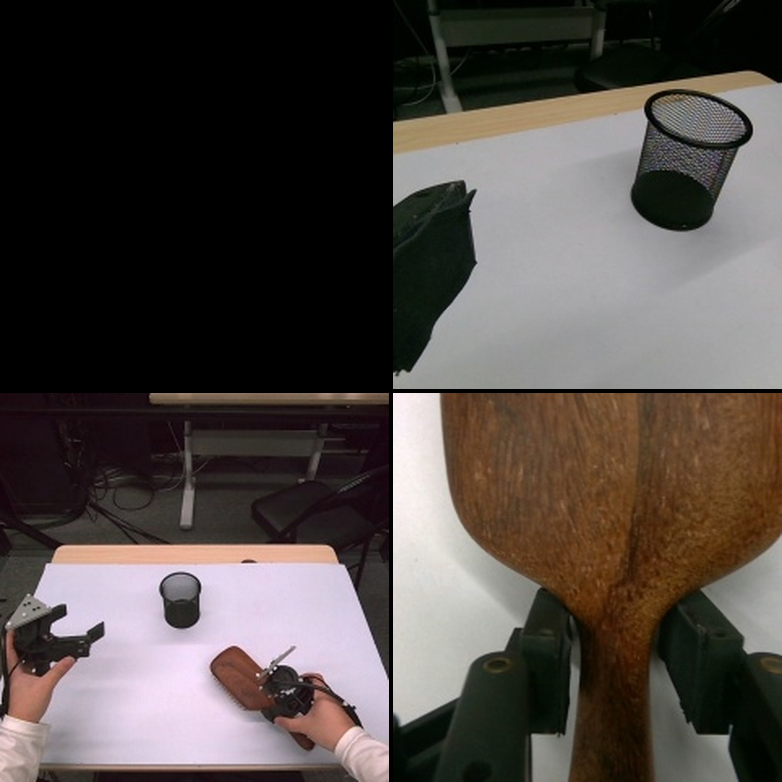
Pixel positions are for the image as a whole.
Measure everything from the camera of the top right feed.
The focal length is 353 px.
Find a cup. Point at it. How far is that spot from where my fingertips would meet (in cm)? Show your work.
Where the fingertips would meet: at (649, 200), depth: about 11.2 cm
Cup: at (691, 158), depth: about 27.1 cm
Forward = object depth - fingertip depth = 27.1 - 11.2 = 15.9 cm
Right of the fingertips: about 4.7 cm
Down from the fingertips: about -3.0 cm
Distance = sqrt(forward^2 + right^2 + down^2) = sqrt(15.9^2 + 4.7^2 + (-3.0)^2) = 16.8 cm
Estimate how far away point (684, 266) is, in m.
0.296
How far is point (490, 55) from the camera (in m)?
2.042
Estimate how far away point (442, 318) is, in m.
0.235
